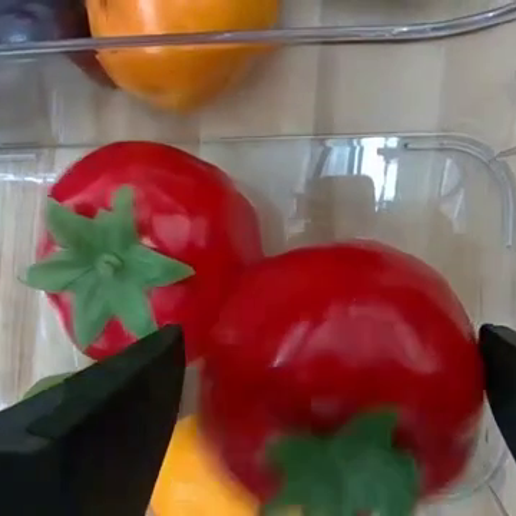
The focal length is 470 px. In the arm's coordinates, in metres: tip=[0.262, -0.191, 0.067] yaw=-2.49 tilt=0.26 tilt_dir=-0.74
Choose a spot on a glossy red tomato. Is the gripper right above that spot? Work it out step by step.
Glossy red tomato: at (340, 364)
Where the gripper would land: (335, 343)
Offset right in the picture ≈ 0.000 m
Offset up in the picture ≈ -0.001 m
Picture right, in the arm's axes = (cos(yaw), sin(yaw)) = (cos(-2.49), sin(-2.49)) = (-0.795, -0.606)
Picture up, in the arm's axes = (-sin(yaw), cos(yaw)) = (0.606, -0.795)
Move = offset right · picture right + offset up · picture up = 0.000 · (-0.795, -0.606) + (-0.001) · (0.606, -0.795) = (-0.001, 0.001) m
Goal = tip + move = (0.262, -0.191) + (-0.001, 0.001) = (0.261, -0.190) m
Length of the move = √((-0.001)² + 0.001²) = 0.001 m
Lined up (within 0.02 m)? 0.001 < 0.02, so yes
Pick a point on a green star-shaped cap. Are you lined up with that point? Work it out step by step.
Green star-shaped cap: at (129, 245)
Where the gripper would land: (335, 343)
Offset right in the picture ≈ -0.054 m
Offset up in the picture ≈ 0.022 m
Picture right, in the arm's axes = (cos(yaw), sin(yaw)) = (cos(-2.49), sin(-2.49)) = (-0.795, -0.606)
Picture up, in the arm's axes = (-sin(yaw), cos(yaw)) = (0.606, -0.795)
Move = offset right · picture right + offset up · picture up = -0.054 · (-0.795, -0.606) + 0.022 · (0.606, -0.795) = (0.056, 0.015) m
Goal = tip + move = (0.262, -0.191) + (0.056, 0.015) = (0.318, -0.176) m
Length of the move = √(0.056² + 0.015²) = 0.058 m
Lined up (within 0.02 m)? 0.058 ≥ 0.02, so no
